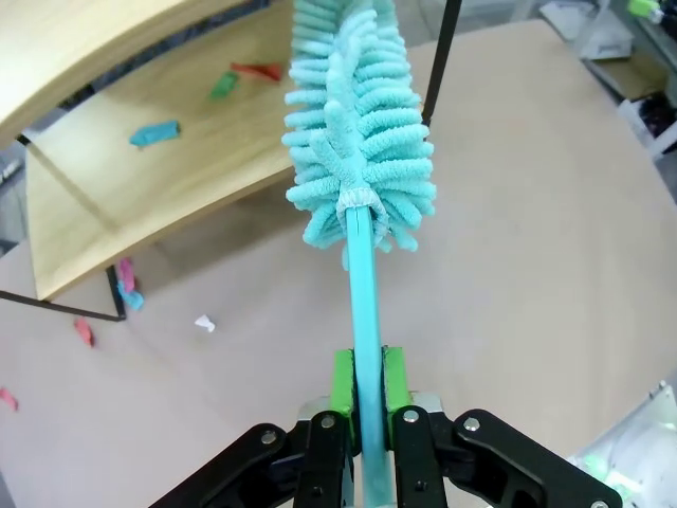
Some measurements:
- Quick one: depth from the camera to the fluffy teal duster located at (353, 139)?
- Approximately 0.138 m
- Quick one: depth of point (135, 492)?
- Approximately 0.383 m
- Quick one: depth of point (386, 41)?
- Approximately 0.153 m
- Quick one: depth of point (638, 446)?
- Approximately 0.440 m
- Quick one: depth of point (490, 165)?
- Approximately 0.468 m
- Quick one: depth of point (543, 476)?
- Approximately 0.073 m
